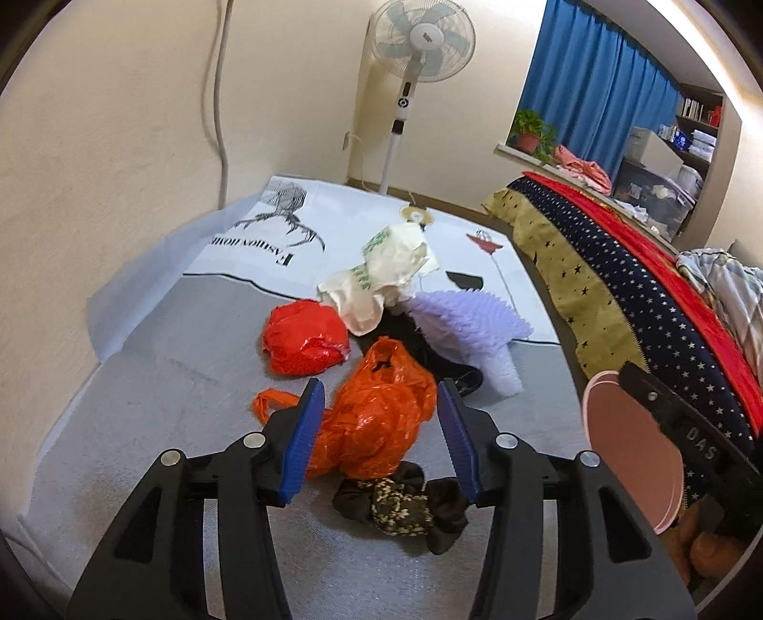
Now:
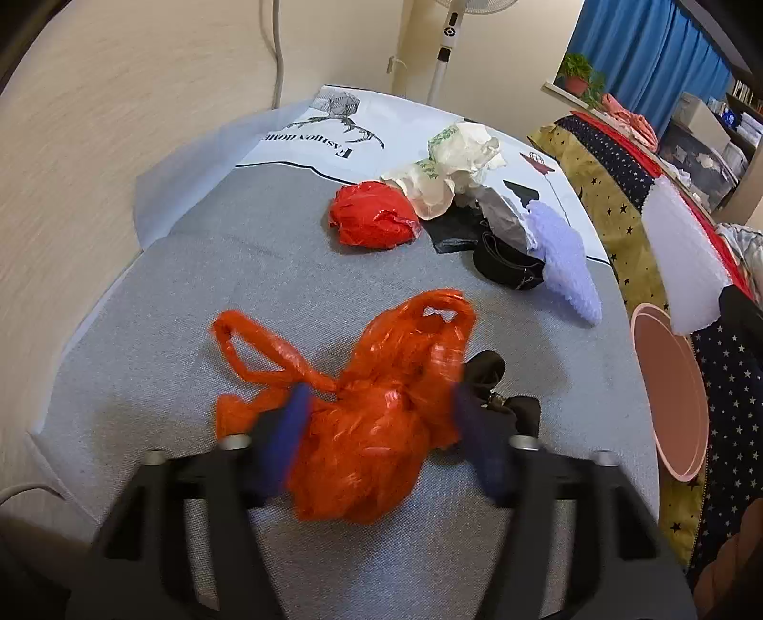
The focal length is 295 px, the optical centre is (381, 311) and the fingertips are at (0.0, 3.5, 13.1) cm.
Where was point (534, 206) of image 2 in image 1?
[475, 300]
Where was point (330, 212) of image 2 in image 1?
[263, 337]
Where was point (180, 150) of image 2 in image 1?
[127, 266]
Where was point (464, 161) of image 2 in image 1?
[392, 274]
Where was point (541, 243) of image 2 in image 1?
[474, 348]
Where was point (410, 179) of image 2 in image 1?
[343, 292]
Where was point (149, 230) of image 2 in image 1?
[105, 343]
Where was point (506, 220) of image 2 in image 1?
[438, 329]
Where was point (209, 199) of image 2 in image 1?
[157, 314]
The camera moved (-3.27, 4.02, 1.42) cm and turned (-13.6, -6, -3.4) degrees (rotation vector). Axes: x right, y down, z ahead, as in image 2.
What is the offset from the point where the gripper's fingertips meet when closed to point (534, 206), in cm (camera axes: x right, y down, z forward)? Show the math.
Match in image 1: (475, 300)
Lens distortion: too large to triangulate
Depth by eye ≈ 27.4 cm
Right of the camera ≈ 16.6 cm
Down from the camera ≈ -11.4 cm
From the fingertips = (right, down, depth) - fingertips = (16.6, -11.4, 27.4) - (0.0, 3.5, 13.1) = (16.6, -14.9, 14.3) cm
If I closed now, would that point be between the fingertips? no
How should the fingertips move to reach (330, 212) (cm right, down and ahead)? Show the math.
Match in image 1: (263, 337)
Lens distortion: too large to triangulate
Depth by eye ≈ 22.5 cm
Right of the camera ≈ -4.1 cm
Down from the camera ≈ -8.0 cm
From the fingertips = (right, down, depth) - fingertips = (-4.1, -8.0, 22.5) - (0.0, 3.5, 13.1) = (-4.1, -11.5, 9.4) cm
If I closed now, would that point be between the fingertips? no
